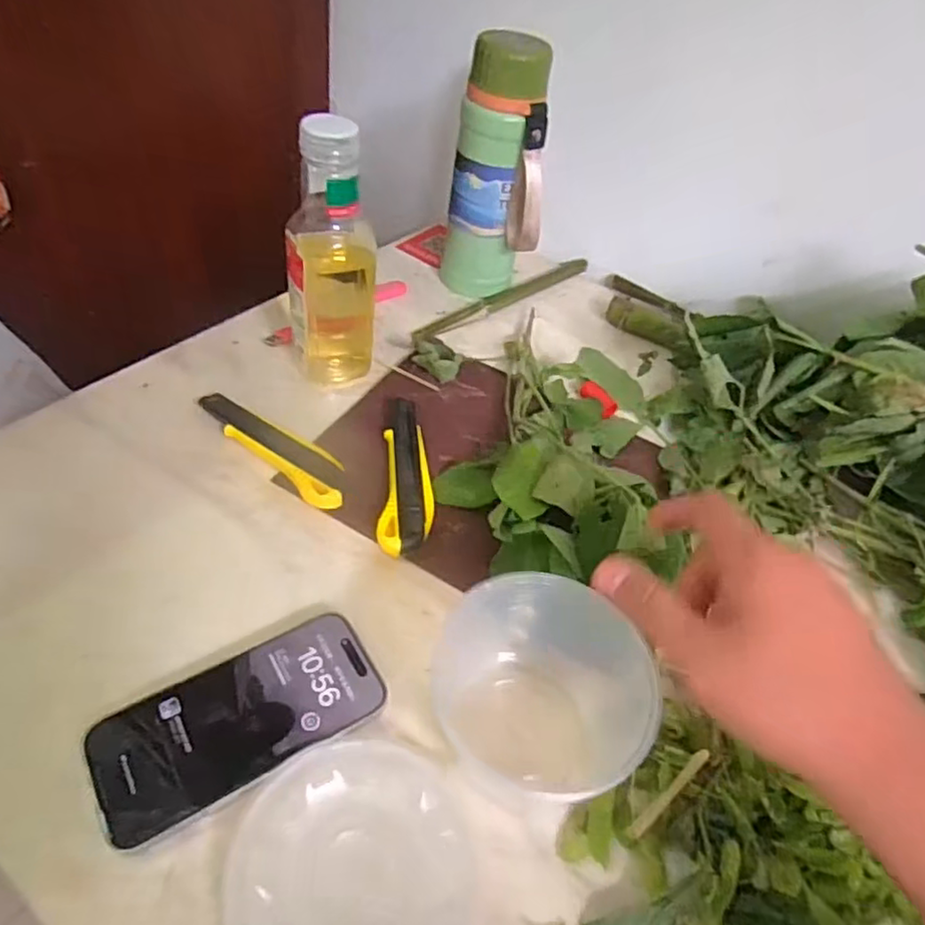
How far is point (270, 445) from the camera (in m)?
0.473
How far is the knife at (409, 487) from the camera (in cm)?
47.8
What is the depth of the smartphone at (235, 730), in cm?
35.4
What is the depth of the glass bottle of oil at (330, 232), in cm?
49.5
